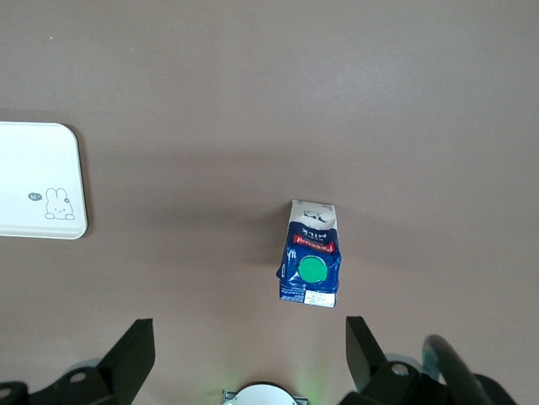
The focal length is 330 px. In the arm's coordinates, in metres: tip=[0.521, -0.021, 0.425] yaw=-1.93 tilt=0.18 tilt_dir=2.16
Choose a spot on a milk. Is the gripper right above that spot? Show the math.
Milk: pixel (311, 263)
Spot straight below the gripper: (287, 175)
Offset right in the picture: about 0.037 m
Offset up in the picture: about -0.074 m
Picture right, in the arm's axes = (cos(yaw), sin(yaw)) = (cos(-1.93), sin(-1.93)) = (-0.352, -0.936)
Picture up, in the arm's axes = (-sin(yaw), cos(yaw)) = (0.936, -0.352)
Move = offset right * picture right + offset up * picture up = 0.037 * (-0.352, -0.936) + (-0.074) * (0.936, -0.352) = (-0.082, -0.009) m
Target = tip + move = (0.521, -0.021) + (-0.082, -0.009) = (0.439, -0.030) m
Distance to move = sqrt((-0.082)^2 + (-0.009)^2) = 0.082 m
Lined up (within 0.02 m)? 0.082 >= 0.02, so no
